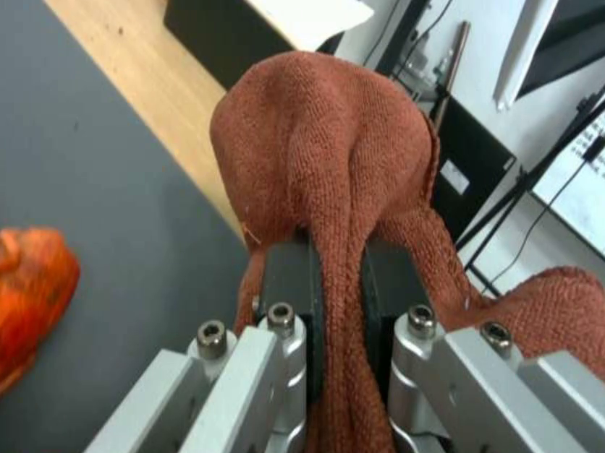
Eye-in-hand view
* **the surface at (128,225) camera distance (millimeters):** 206
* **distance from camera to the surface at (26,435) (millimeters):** 123
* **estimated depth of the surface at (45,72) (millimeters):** 247
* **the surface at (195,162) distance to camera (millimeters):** 291
